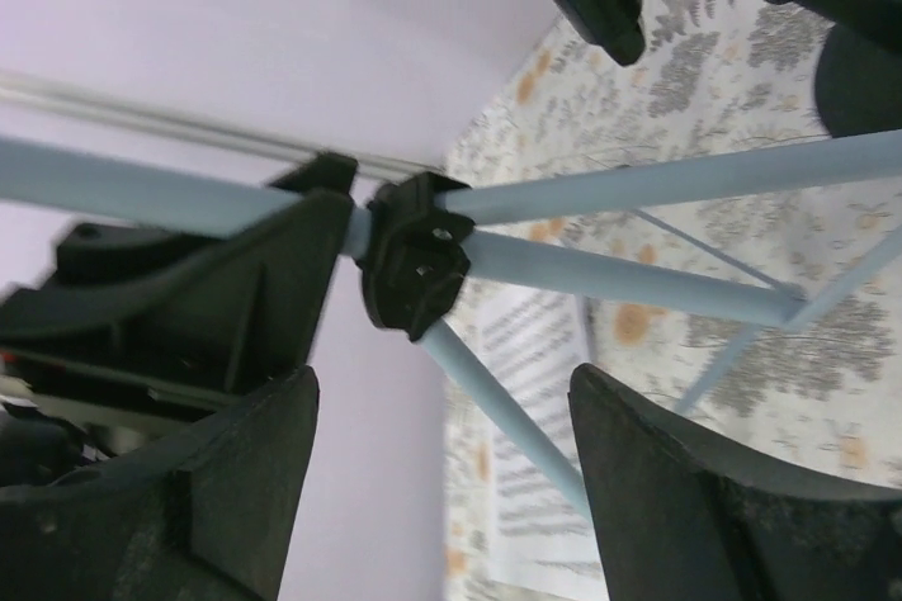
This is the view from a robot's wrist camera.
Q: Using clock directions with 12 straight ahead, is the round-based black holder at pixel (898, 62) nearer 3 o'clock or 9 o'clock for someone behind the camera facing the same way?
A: 3 o'clock
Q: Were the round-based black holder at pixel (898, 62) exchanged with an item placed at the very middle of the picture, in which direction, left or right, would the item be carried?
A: right
